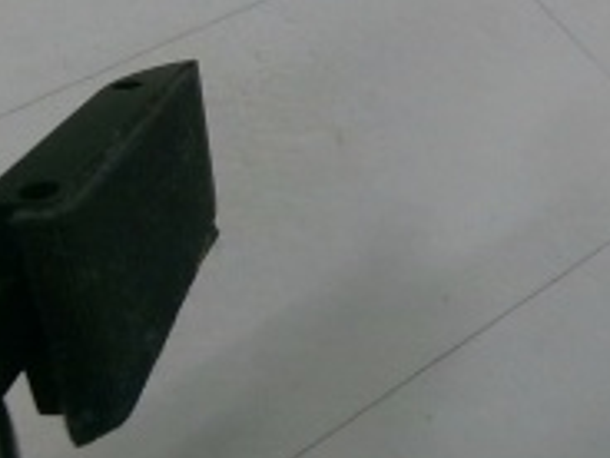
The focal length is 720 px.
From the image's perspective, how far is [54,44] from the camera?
168mm

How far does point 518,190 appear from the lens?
0.143 metres

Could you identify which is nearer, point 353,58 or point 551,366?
point 551,366

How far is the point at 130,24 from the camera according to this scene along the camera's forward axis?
6.65 inches

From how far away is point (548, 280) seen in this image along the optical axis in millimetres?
134

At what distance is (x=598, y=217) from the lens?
0.139 meters

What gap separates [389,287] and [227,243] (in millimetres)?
32

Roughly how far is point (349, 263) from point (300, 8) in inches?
2.58

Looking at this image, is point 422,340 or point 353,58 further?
point 353,58

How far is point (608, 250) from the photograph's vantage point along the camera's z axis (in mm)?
136

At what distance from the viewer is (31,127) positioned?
0.158 m

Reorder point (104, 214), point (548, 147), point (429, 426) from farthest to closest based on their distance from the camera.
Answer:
point (548, 147), point (429, 426), point (104, 214)

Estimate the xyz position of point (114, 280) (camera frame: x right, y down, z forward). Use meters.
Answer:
(-0.020, 0.005, 0.083)

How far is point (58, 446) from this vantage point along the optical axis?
13.0 cm

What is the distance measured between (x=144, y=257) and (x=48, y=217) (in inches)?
0.69

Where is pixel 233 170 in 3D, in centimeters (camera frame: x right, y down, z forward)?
(-1.4, -1.2, 15.0)

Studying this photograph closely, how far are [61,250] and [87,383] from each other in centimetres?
1.6

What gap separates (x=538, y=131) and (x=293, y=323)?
66mm

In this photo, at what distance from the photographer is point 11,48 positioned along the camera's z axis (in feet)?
0.552

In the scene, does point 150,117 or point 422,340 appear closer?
point 150,117

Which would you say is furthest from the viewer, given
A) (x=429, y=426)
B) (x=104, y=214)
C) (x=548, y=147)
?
(x=548, y=147)

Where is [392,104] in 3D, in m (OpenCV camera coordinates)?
(0.019, -0.027, 0.154)
